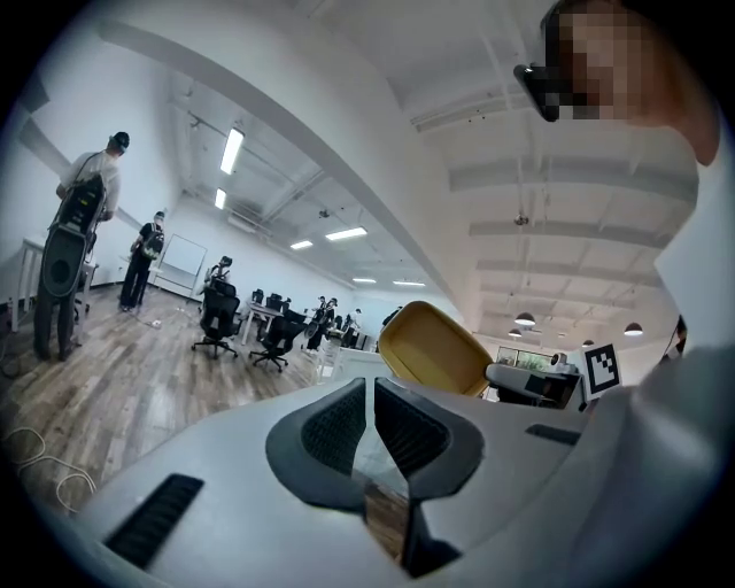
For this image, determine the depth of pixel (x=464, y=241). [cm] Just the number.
342.8

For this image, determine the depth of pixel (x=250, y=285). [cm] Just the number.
521.5

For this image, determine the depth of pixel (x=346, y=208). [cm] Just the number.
405.1

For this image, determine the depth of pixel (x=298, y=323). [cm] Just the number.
239.2

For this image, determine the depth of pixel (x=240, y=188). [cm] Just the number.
363.8

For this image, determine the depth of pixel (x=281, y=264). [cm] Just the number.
586.0

